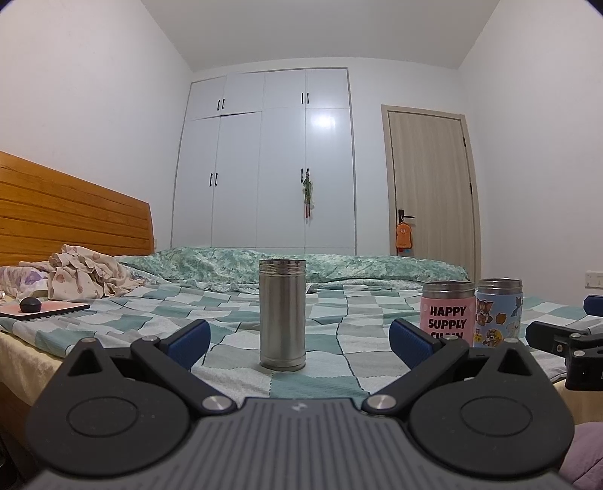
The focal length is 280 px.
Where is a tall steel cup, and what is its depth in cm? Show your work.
Pixel: (282, 314)
Opposite edges: (259, 315), (305, 315)
Apparent span = 305 - 259 = 46 px
True span ≈ 6.1 cm
Distance from the camera = focal length × true span / apparent span = 280 × 6.1 / 46 = 37.1 cm
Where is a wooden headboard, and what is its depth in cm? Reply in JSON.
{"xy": [68, 219], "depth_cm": 116.0}
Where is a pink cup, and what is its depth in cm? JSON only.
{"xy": [447, 313], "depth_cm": 32.0}
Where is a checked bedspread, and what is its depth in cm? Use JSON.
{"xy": [332, 339], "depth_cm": 49.2}
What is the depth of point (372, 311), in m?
0.739
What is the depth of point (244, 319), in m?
0.654
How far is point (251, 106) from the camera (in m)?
2.544
